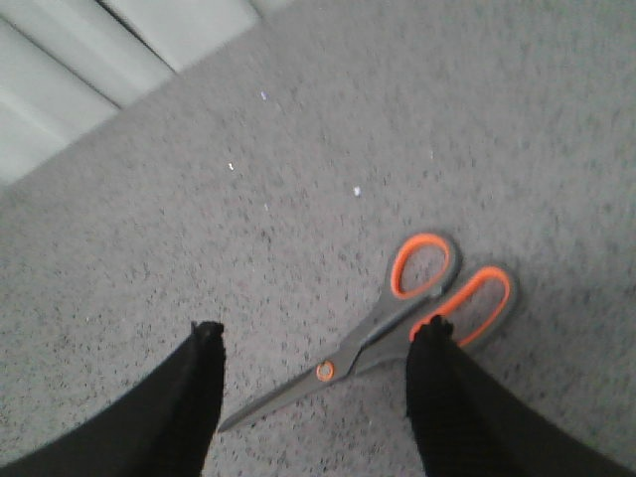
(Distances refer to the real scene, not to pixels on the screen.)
[request] Based on this photo, what's the distance between the spot at (341, 158) and the spot at (351, 397)? Roughly is fine. Don't use digits.
[reply] One hundred sixty-nine millimetres.
[request] Based on this photo, what's the distance between the spot at (549, 161) and the spot at (161, 453)? Roughly is fine. Don't use digits.
[reply] Two hundred eighty-five millimetres.
[request] Based on this photo, what's the distance between the spot at (456, 248) and the spot at (383, 455)? Roughly is fine. Don't use digits.
[reply] One hundred twenty-three millimetres.
[request] Identify the one closer to the camera: the spot at (331, 417) or the spot at (341, 158).
[reply] The spot at (331, 417).
[request] Where along the depth axis is the spot at (383, 455), counting from the camera? Roughly is fine. Don't use digits.
[reply] Two hundred sixty-eight millimetres.
[request] Please compare the spot at (161, 453) and the spot at (549, 161) and say which is nearer to the camera.
[reply] The spot at (161, 453).
[request] what is distance of the spot at (456, 248) to the camera
Roughly is fine. Don't use digits.
[reply] Two hundred ninety-five millimetres.
[request] Work out how far the spot at (351, 397) is from the camera's viewpoint. Roughly is fine. Don't use digits.
[reply] Two hundred eighty-nine millimetres.
